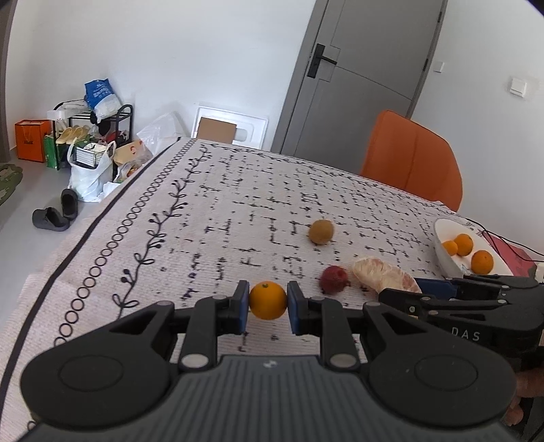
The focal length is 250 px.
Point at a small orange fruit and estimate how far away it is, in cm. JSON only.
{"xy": [463, 240], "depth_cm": 32.0}
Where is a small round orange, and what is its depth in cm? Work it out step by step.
Location: (267, 296)
Edges: (268, 281), (268, 320)
Size in pixels = 320 − 281 = 39 px
True size ≈ 2.1 cm
Depth = focal length × true size ÷ size in pixels = 250 × 2.1 ÷ 39 = 13.5 cm
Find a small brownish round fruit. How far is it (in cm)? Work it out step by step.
Location: (322, 231)
Edges: (308, 231), (333, 231)
Size in pixels = 333 − 308 = 25 px
True size ≈ 2.6 cm
Depth = focal length × true size ÷ size in pixels = 250 × 2.6 ÷ 25 = 26.0 cm
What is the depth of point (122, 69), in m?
1.257
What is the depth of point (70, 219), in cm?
109.9
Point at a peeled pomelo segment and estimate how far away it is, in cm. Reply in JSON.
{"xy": [373, 272], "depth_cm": 21.4}
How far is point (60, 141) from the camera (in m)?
1.252
